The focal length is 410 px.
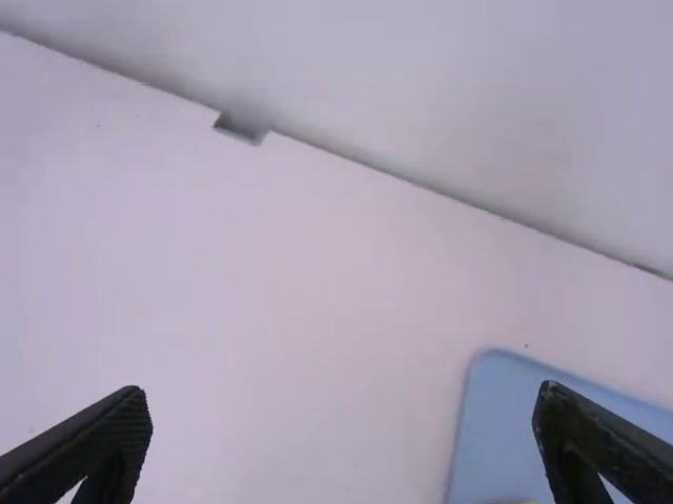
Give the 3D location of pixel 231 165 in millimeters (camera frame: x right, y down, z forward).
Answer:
(-128, -111, 498)

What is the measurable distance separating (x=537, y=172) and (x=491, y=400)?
0.868ft

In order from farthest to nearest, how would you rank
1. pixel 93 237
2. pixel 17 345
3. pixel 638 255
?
pixel 638 255
pixel 93 237
pixel 17 345

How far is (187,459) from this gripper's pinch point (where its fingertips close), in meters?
0.325

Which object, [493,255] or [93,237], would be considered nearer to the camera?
[93,237]

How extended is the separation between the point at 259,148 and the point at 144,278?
0.210 meters

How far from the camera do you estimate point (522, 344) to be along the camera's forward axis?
45.9 cm

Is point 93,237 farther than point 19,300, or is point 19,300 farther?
point 93,237

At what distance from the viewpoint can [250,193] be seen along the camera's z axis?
48.5 centimetres

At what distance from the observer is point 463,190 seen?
54.4 centimetres

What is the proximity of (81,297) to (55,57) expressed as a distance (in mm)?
340

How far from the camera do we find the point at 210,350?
0.400 metres

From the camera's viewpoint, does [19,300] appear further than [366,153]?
No

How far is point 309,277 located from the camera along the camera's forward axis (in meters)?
0.451

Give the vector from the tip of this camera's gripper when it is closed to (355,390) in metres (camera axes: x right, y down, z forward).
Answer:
(0.017, 0.097, 0.312)

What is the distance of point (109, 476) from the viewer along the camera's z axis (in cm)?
8.2

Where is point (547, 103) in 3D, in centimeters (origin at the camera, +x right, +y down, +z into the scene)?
(20.7, -15.2, 40.5)

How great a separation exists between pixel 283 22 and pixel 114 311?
1.107 feet

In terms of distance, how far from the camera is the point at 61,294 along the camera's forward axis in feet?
1.303

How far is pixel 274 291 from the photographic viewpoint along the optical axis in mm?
437

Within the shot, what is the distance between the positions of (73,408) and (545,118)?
1.726ft

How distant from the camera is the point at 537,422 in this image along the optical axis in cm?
9.4

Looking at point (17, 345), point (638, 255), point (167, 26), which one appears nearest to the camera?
point (17, 345)

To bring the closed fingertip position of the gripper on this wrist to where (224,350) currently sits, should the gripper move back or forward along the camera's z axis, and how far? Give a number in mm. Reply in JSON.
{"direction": "forward", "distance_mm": 307}

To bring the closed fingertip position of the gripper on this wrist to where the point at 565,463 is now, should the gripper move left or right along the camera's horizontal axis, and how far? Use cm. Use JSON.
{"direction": "right", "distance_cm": 4.5}

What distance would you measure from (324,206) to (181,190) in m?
0.165

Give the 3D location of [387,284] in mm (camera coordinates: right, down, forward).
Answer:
(56, 30, 464)
